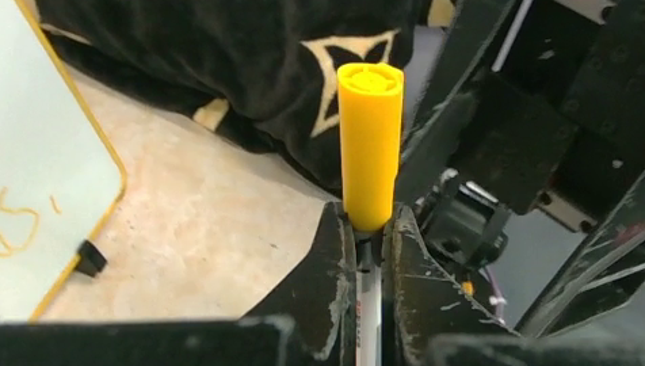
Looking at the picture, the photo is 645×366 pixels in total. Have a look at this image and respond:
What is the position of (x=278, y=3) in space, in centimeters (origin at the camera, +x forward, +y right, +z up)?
(61.6, -4.6, 19.1)

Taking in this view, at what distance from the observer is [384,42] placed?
25.92 inches

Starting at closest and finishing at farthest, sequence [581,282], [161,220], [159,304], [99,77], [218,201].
[581,282] → [159,304] → [161,220] → [218,201] → [99,77]

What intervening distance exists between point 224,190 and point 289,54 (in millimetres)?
165

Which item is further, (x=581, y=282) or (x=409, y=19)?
(x=409, y=19)

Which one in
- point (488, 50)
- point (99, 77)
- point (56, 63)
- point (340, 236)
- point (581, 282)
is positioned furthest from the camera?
point (99, 77)

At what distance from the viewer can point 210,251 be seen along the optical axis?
0.602 m

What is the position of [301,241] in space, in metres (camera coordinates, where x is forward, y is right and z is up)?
(0.647, -0.021, -0.063)

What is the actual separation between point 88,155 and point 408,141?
401 millimetres

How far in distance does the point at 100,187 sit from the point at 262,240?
171 millimetres

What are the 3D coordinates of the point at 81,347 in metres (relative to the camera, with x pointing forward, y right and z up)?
(0.035, -0.014, -0.009)

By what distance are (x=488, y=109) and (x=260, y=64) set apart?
43.8 centimetres

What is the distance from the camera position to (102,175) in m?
0.545

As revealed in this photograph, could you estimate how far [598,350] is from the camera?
3.3cm

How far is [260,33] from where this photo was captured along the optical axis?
0.624 meters

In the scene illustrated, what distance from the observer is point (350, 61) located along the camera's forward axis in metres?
0.636

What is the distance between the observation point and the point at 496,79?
0.225 m

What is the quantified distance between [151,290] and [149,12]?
0.291 m

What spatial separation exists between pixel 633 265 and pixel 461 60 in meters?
0.092

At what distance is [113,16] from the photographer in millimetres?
641

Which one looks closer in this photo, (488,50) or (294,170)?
(488,50)

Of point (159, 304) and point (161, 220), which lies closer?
point (159, 304)

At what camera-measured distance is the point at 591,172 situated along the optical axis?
0.220m
